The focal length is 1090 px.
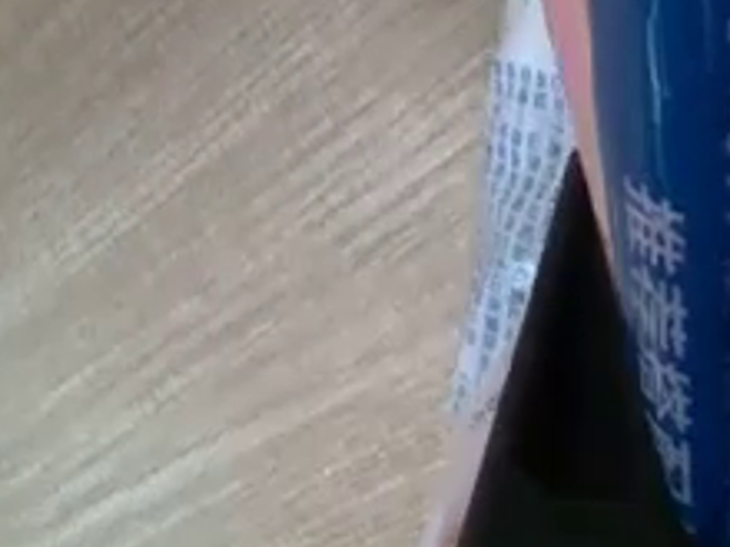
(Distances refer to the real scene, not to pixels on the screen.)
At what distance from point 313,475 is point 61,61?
10.6cm

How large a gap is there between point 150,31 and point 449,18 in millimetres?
71

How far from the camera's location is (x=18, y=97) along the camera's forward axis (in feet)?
0.855

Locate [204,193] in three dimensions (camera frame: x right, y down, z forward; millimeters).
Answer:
(-32, -17, 236)

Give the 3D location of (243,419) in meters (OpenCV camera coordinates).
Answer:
(-0.024, 0.030, 0.240)

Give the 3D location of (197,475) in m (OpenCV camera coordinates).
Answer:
(-0.034, 0.044, 0.250)

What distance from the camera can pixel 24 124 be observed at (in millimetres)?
261

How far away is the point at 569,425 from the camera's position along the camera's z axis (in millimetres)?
79

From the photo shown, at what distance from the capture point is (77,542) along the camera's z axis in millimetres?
275

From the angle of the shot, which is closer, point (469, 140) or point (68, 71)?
point (469, 140)

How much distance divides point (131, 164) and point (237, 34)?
4.0 cm

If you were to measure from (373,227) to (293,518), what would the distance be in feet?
0.219

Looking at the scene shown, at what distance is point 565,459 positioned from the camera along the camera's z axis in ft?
0.251

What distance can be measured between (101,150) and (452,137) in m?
0.087

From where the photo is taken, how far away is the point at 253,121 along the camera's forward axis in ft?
0.739

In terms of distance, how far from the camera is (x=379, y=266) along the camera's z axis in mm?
215

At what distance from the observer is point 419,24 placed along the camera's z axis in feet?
0.658

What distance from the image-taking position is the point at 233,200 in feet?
0.760

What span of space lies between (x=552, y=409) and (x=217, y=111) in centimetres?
16.2
